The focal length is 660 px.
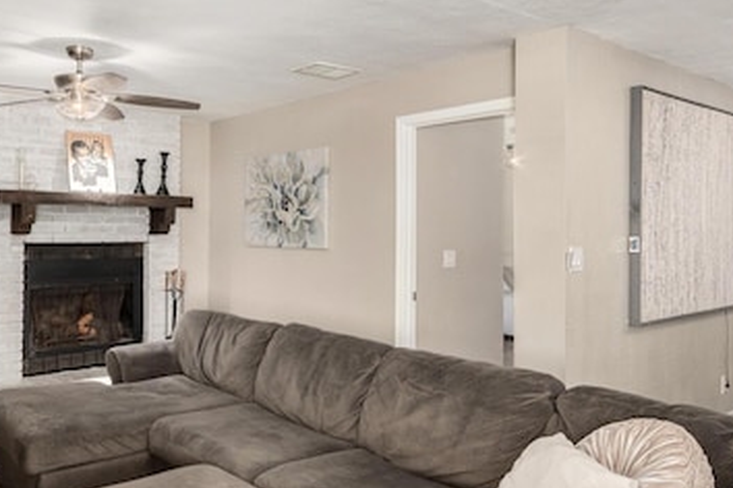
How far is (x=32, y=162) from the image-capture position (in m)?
4.60

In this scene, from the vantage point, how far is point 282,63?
3.79 metres

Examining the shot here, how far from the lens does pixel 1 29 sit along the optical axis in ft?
9.71

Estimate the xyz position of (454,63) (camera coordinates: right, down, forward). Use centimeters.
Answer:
(48, -104, 388)

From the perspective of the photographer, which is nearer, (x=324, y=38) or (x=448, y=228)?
(x=324, y=38)

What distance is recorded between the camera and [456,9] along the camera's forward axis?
9.69 feet

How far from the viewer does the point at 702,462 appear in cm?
177

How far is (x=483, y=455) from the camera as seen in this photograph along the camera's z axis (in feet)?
7.76

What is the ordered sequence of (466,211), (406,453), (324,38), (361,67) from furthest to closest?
(466,211)
(361,67)
(324,38)
(406,453)

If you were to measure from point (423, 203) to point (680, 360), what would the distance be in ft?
5.68

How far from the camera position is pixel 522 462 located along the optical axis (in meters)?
1.95

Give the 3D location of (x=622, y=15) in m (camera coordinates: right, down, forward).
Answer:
(1.11, -1.02, 3.12)

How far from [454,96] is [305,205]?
1440 mm

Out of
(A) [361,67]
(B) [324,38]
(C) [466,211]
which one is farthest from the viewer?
(C) [466,211]

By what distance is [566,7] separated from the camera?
117 inches

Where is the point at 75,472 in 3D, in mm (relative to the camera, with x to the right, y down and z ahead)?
(-1307, 1028, 2839)

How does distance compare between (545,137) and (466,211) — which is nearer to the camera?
(545,137)

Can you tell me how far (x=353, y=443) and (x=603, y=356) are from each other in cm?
142

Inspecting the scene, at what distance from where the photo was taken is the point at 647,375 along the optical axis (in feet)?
12.8

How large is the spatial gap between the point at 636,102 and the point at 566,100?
2.07 feet

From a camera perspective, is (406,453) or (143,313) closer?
(406,453)

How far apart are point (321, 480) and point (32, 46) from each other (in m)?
2.61

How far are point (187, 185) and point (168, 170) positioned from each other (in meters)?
0.32
